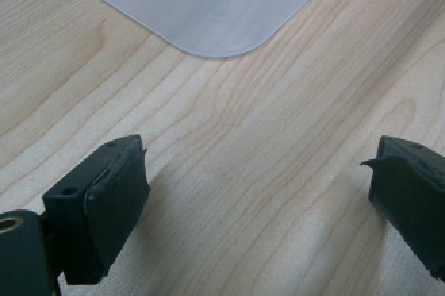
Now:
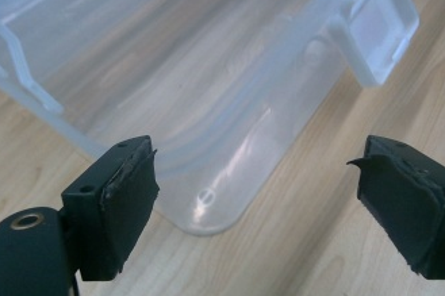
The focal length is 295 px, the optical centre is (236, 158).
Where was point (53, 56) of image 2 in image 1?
out of view
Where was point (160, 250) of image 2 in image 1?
[143, 73]
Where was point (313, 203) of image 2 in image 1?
[370, 37]
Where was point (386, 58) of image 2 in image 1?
out of view
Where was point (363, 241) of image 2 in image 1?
[441, 85]
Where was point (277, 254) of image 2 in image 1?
[320, 90]
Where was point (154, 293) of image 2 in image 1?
[130, 124]
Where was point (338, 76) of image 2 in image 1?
out of view
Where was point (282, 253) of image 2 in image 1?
[326, 89]
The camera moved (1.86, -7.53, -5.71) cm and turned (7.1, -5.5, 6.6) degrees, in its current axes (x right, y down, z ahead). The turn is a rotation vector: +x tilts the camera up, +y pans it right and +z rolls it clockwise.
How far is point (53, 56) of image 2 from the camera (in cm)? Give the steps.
Same point in image 1: out of view, so can't triangulate
Depth by eye ≈ 31.1 cm
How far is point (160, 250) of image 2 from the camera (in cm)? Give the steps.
Same point in image 1: (143, 73)
Lens distortion: small
With the camera's turn undone = (143, 73) rotated by (-7.1, 5.5, -6.6) degrees = (169, 122)
Parallax in y = 122 − 250 = -128 px
Pixels from centre = 122 − 158 = -36 px
Depth = (focal length × move down − pixels from centre × move ahead) ÷ parallax = (295 × (-7.53) − (-36) × (-5.71)) ÷ (-128) = (-2221.35 − 205.56) ÷ (-128) = -2426.91 ÷ (-128) = 19.0 cm
